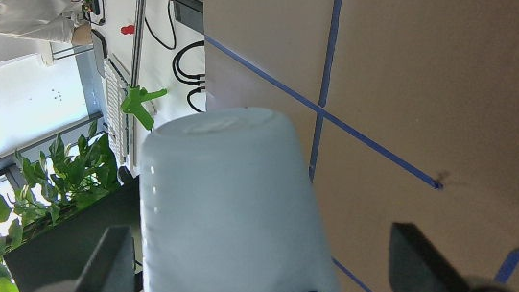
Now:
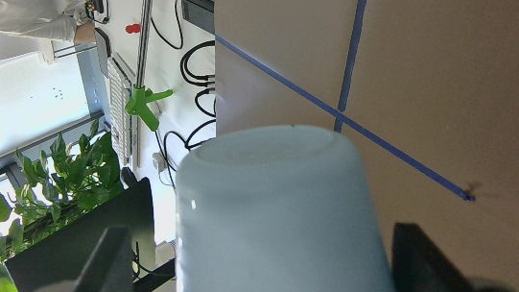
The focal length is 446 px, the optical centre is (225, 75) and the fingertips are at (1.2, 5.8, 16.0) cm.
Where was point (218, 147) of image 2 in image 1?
[177, 125]
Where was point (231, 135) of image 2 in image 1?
[191, 120]
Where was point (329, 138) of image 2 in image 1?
[268, 115]
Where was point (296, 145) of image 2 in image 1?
[241, 121]
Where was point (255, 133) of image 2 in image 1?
[212, 117]
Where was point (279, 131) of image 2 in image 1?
[232, 112]
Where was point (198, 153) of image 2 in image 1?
[159, 130]
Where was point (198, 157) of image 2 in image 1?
[158, 132]
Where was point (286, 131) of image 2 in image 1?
[238, 111]
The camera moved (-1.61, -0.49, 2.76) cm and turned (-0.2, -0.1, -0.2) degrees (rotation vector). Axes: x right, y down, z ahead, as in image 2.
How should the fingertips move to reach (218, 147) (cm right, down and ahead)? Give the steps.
Match in image 1: (177, 125)
Lens distortion: small
Without the rotation = (177, 125) rotated by (0.2, 0.1, 0.2) degrees = (178, 123)
Shift in x = 178 - 218 = -40 px
Pixels from centre = 178 - 225 = -47 px
Depth = (focal length * move right - pixels from centre * move ahead) / shift = (446 * (-1.61) - (-47) * 2.76) / (-40) = (-718.06 - (-129.72)) / (-40) = -588.34 / (-40) = 14.7 cm
Right of the camera = (x - centre x) * depth / focal length = (218 - 225) * 14.7 / 446 = -0.2 cm
Down from the camera = (y - centre y) * depth / focal length = (147 - 75) * 14.7 / 446 = 2.4 cm
From the fingertips = (right, down, depth) - fingertips = (-0.2, 2.4, 14.7) - (1.2, 5.8, 16.0) = (-1.4, -3.4, -1.3) cm
Between the fingers? no
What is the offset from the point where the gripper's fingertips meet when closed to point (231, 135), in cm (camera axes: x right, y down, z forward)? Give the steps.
Match in image 1: (191, 120)
Lens distortion: small
Without the rotation = (191, 120) rotated by (0.2, 0.1, 0.2) degrees = (192, 118)
Shift in x = 192 - 231 = -39 px
Pixels from centre = 192 - 225 = -33 px
Depth = (focal length * move right - pixels from centre * move ahead) / shift = (446 * (-1.61) - (-33) * 2.76) / (-39) = (-718.06 - (-91.08)) / (-39) = -626.98 / (-39) = 16.1 cm
Right of the camera = (x - centre x) * depth / focal length = (231 - 225) * 16.1 / 446 = 0.2 cm
Down from the camera = (y - centre y) * depth / focal length = (135 - 75) * 16.1 / 446 = 2.2 cm
From the fingertips = (right, down, depth) - fingertips = (0.2, 2.2, 16.1) - (1.2, 5.8, 16.0) = (-1.0, -3.6, 0.1) cm
Between the fingers? no
